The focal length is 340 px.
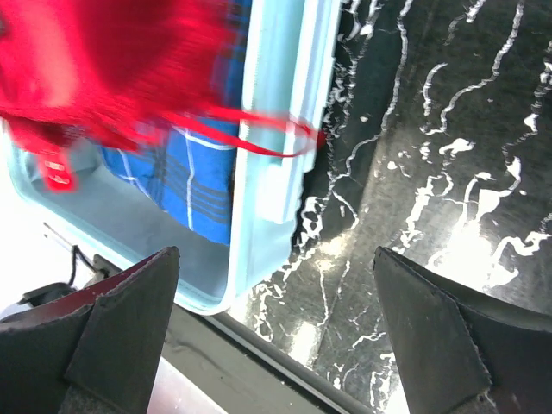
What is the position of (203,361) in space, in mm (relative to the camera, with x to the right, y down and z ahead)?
(-115, 228, 506)

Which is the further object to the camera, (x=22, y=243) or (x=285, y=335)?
(x=22, y=243)

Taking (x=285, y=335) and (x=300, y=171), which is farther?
(x=285, y=335)

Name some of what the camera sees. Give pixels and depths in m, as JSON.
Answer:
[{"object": "thin red strap", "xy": [258, 149], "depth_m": 0.232}]

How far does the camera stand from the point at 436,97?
26.8 centimetres

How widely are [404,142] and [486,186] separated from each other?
0.236ft

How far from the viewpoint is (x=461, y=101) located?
0.259 metres

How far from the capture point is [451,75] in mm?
259

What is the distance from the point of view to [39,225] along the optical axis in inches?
28.63

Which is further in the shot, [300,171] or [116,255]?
[116,255]

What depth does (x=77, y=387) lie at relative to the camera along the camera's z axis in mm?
74

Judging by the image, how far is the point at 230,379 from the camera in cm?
47.7

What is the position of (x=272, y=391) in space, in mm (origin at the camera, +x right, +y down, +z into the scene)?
(-10, 235, 437)

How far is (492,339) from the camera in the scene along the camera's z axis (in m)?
0.067

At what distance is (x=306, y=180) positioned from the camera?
34.9 cm

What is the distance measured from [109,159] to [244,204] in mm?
212

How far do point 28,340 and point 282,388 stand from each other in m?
0.421
